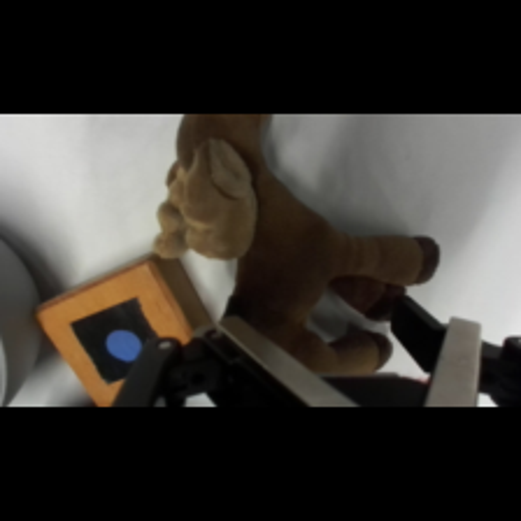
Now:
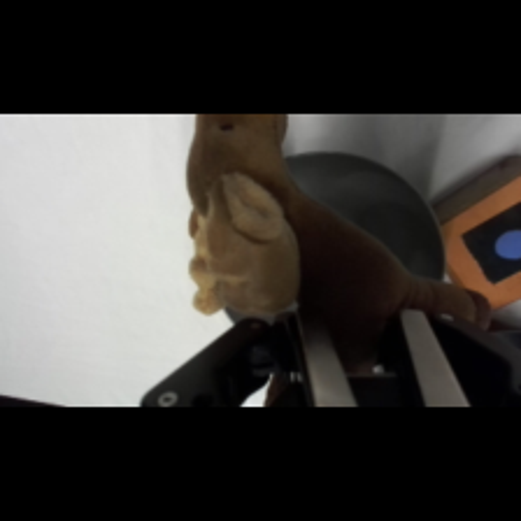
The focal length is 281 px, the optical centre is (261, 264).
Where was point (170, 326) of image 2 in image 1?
out of view
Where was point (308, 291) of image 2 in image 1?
moved
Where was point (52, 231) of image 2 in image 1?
out of view
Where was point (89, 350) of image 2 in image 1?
out of view
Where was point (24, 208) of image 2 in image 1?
out of view
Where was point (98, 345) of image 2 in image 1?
out of view
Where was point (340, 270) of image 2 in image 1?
moved
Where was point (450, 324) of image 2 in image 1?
on the gripper
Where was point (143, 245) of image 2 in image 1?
out of view
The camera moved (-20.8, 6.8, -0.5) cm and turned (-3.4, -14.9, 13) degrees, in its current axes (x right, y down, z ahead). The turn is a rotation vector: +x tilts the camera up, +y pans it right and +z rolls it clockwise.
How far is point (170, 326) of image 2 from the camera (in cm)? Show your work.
Same point in image 1: out of view, so can't triangulate
Depth ≈ 33.7 cm
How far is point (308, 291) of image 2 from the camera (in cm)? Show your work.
Same point in image 1: it moved, so can't triangulate
Depth ≈ 11.9 cm
